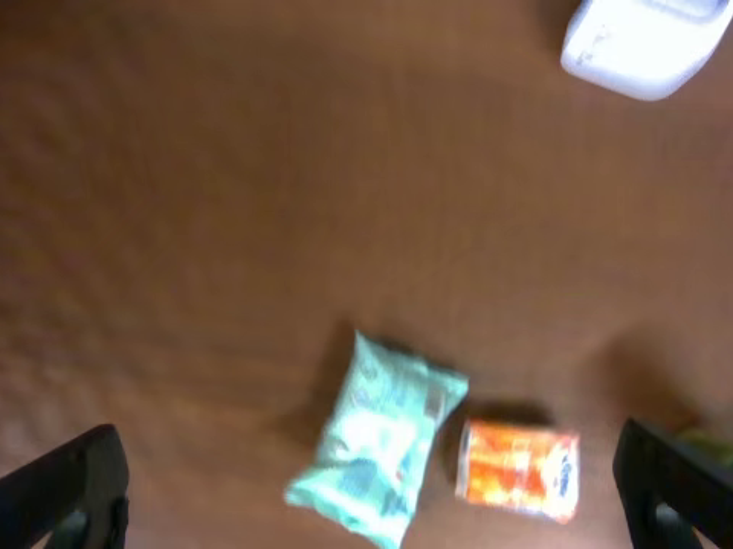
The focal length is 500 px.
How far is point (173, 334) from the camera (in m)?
0.355
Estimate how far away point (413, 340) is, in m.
0.363
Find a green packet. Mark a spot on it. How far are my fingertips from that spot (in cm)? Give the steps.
Where the fingertips would meet: at (369, 450), depth: about 9.5 cm
Green packet: at (361, 482), depth: about 32.4 cm
Ahead = object depth - fingertip depth = 32.4 - 9.5 = 22.9 cm
Right of the fingertips: about -0.8 cm
Down from the fingertips: about 10.3 cm
Distance = sqrt(ahead^2 + right^2 + down^2) = sqrt(22.9^2 + (-0.8)^2 + 10.3^2) = 25.1 cm
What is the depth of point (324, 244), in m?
0.366
